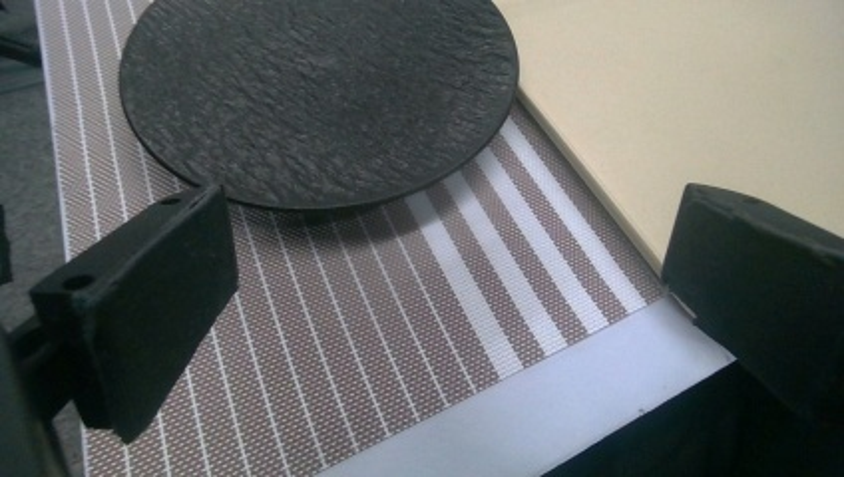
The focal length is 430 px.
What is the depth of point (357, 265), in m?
0.198
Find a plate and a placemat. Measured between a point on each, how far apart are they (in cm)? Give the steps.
Plate: at (321, 94), depth: about 23.4 cm
Placemat: at (399, 299), depth: about 19.1 cm
Difference in the image plane: about 11.4 cm
Depth difference = 23.4 - 19.1 = 4.3 cm
Distance = sqrt(difference in the image plane^2 + depth difference^2) = sqrt(11.4^2 + 4.3^2) = 12.2 cm
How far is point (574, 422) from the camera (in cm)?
17.2
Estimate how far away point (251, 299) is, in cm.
18.7
